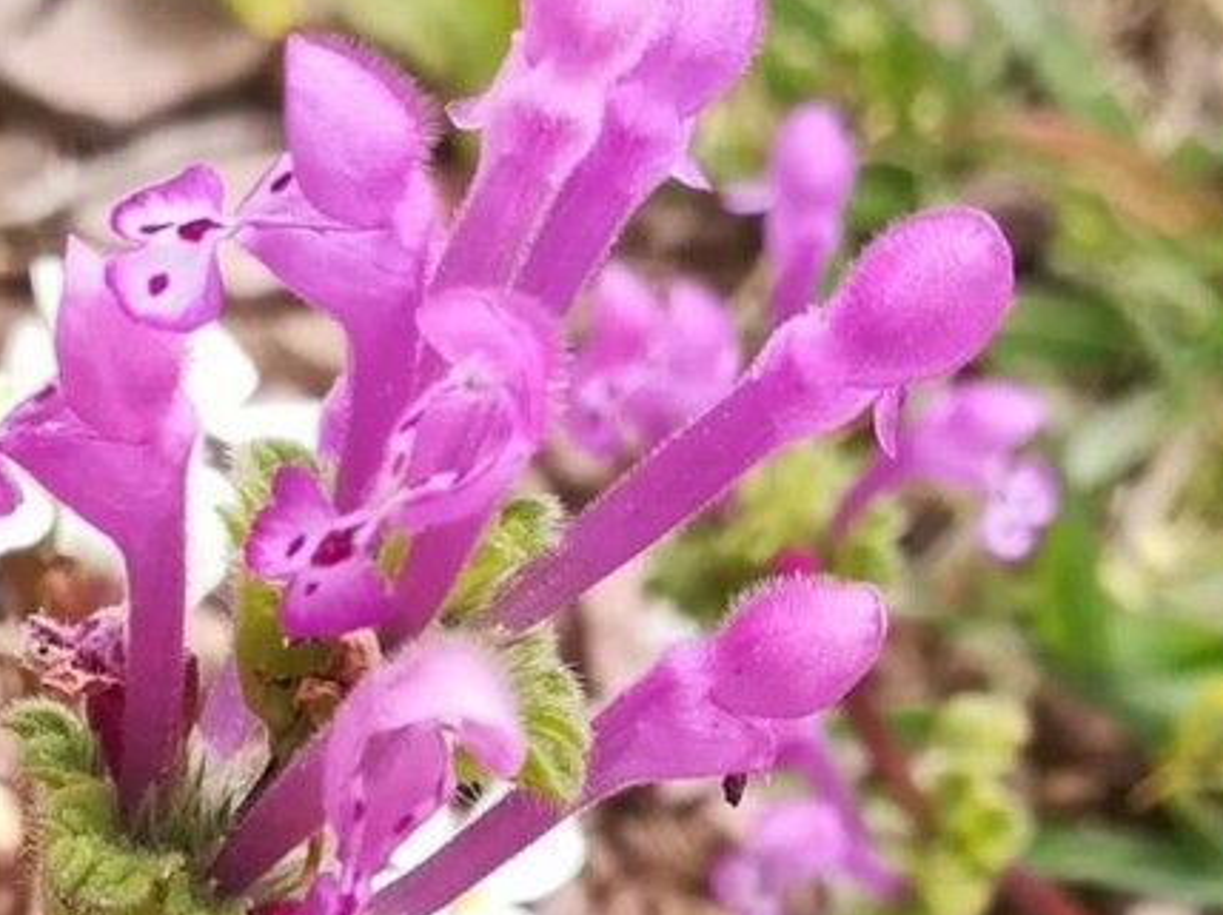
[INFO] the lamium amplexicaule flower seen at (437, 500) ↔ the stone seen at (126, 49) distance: 6 in
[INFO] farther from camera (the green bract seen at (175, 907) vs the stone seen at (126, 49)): the stone
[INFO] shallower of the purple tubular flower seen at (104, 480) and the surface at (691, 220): the purple tubular flower seen at (104, 480)
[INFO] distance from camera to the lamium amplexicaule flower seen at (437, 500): 4 in
